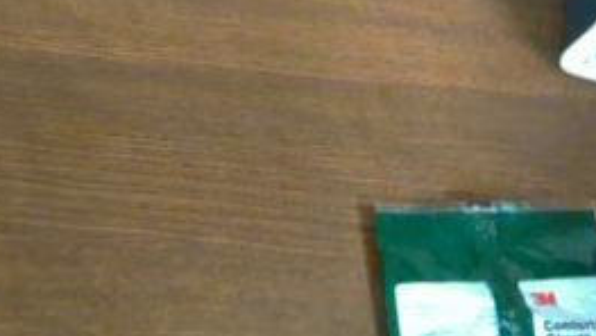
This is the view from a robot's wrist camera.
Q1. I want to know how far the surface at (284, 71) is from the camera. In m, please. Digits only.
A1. 0.436

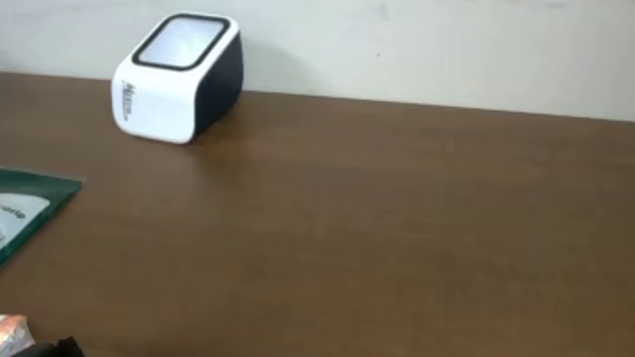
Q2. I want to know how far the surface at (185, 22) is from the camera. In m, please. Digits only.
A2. 0.587

